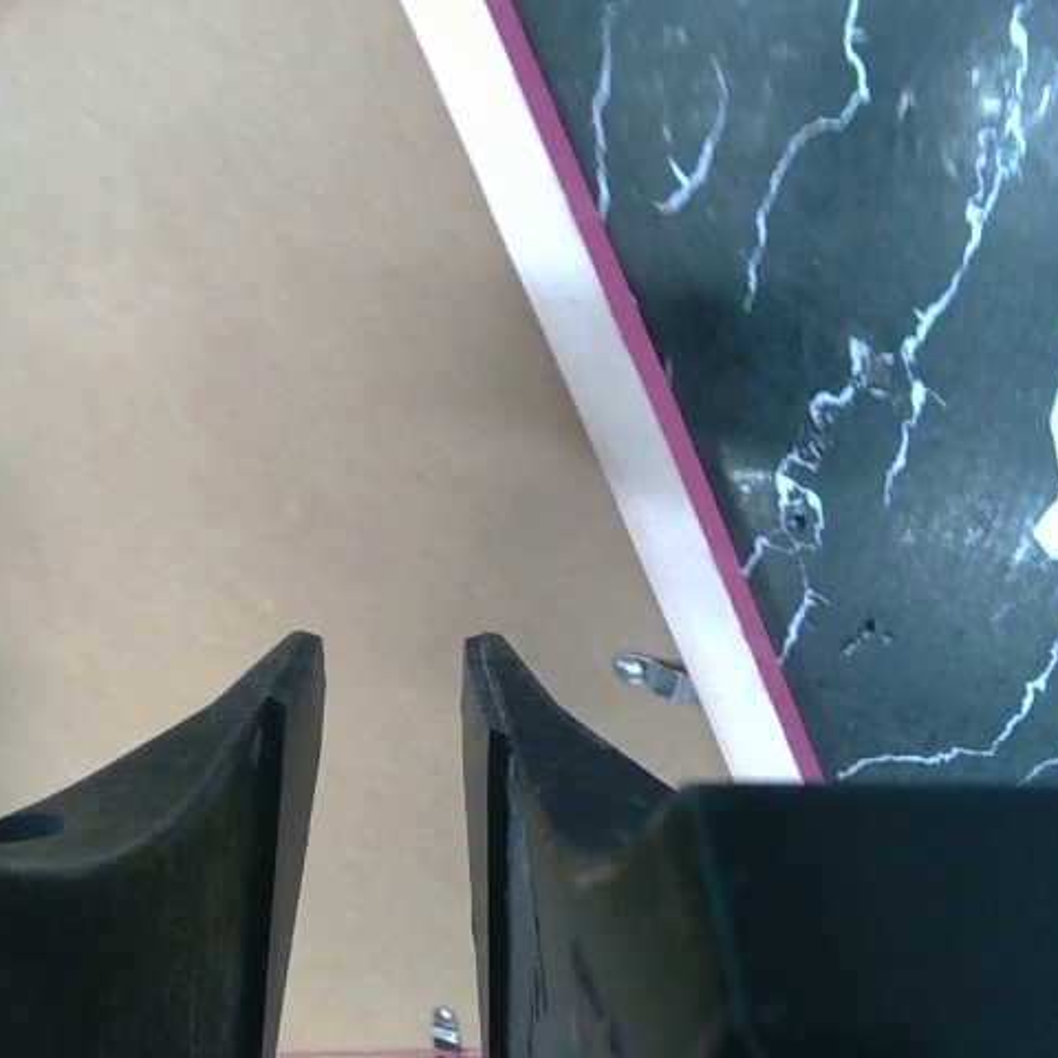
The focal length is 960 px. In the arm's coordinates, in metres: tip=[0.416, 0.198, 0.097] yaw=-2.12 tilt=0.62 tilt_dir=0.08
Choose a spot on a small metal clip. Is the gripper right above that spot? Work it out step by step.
Small metal clip: at (644, 671)
Going straight down, the gripper lands at: (521, 507)
Offset right in the picture ≈ 0.029 m
Offset up in the picture ≈ -0.035 m
Picture right, in the arm's axes = (cos(yaw), sin(yaw)) = (cos(-2.12), sin(-2.12)) = (-0.522, -0.853)
Picture up, in the arm's axes = (-sin(yaw), cos(yaw)) = (0.853, -0.522)
Move = offset right × picture right + offset up × picture up = 0.029 × (-0.522, -0.853) + (-0.035) × (0.853, -0.522) = (-0.045, -0.006) m
Goal = tip + move = (0.416, 0.198) + (-0.045, -0.006) = (0.371, 0.192) m
Length of the move = √((-0.045)² + (-0.006)²) = 0.045 m
Lined up (within 0.02 m)? 0.045 ≥ 0.02, so no
